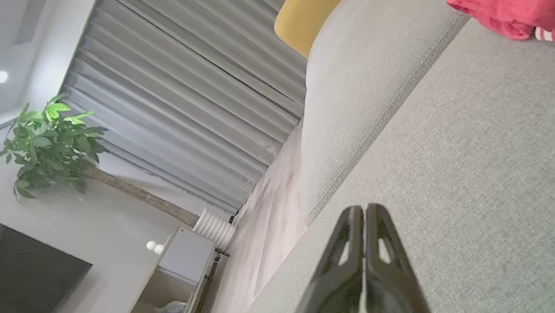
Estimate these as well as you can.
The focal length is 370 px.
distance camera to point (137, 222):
3.57 m
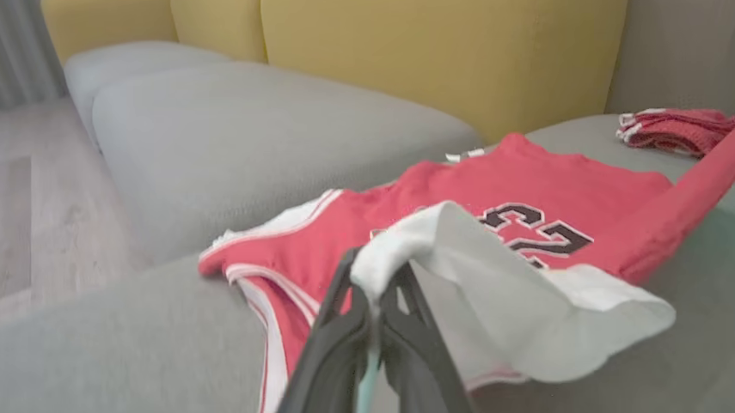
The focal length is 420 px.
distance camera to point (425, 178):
0.44 m
